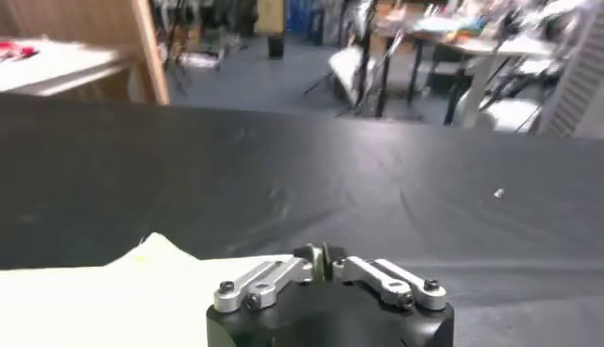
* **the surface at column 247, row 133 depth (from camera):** 17.6 inches
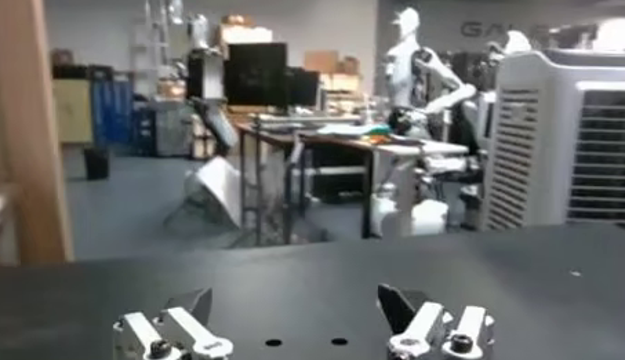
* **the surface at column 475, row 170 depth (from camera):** 69.7 inches
